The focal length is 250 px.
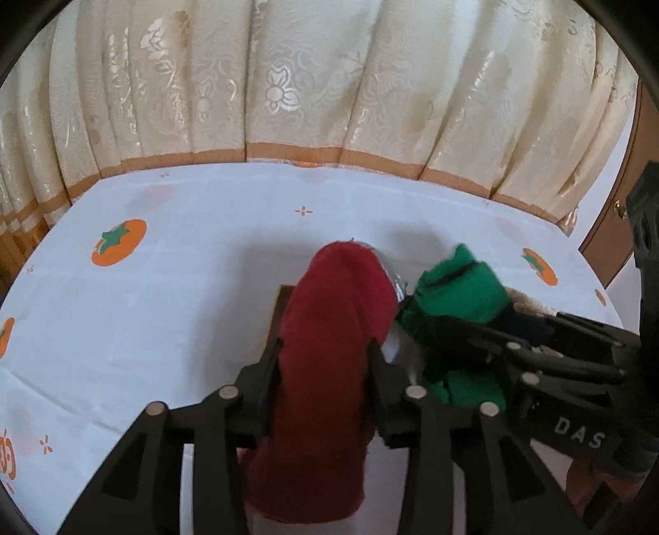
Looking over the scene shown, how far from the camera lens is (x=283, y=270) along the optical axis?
0.740ft

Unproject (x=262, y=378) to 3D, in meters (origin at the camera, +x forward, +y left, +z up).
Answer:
(0.082, 0.021, -0.034)

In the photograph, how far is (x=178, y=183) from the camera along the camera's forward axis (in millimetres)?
320

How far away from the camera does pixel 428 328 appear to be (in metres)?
0.13

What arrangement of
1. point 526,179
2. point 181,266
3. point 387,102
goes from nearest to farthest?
point 181,266, point 387,102, point 526,179

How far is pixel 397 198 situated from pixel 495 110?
264 millimetres

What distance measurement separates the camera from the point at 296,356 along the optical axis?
3.38 inches

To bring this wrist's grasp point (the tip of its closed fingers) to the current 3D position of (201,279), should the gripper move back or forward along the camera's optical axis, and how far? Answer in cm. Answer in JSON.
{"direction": "forward", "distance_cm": 7.6}

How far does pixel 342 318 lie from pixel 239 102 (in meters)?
0.37

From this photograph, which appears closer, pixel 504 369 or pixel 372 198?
pixel 504 369

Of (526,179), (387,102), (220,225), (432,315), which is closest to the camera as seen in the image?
(432,315)

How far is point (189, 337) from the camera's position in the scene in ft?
0.55

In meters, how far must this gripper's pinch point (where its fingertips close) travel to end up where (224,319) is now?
0.09

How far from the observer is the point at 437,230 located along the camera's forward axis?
0.31m

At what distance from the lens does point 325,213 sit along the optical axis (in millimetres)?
297

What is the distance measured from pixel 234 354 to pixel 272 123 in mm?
342

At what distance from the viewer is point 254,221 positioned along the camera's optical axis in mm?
270

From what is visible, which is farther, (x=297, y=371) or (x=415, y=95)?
(x=415, y=95)

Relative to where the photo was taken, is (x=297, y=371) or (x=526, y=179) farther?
(x=526, y=179)

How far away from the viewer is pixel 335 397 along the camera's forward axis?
7.5cm

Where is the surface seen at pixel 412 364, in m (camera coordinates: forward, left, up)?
(0.170, -0.066, -0.061)

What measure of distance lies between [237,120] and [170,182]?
5.63 inches

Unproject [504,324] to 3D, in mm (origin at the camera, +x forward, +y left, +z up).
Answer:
(114, -103, -24)

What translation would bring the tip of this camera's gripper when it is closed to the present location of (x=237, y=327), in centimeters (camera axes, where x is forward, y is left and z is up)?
(5.0, 6.4, 0.0)

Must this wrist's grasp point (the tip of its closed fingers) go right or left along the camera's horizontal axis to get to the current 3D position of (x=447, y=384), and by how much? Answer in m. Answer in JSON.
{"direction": "right", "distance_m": 0.069}

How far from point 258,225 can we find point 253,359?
0.508ft

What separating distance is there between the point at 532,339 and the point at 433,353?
0.209 feet
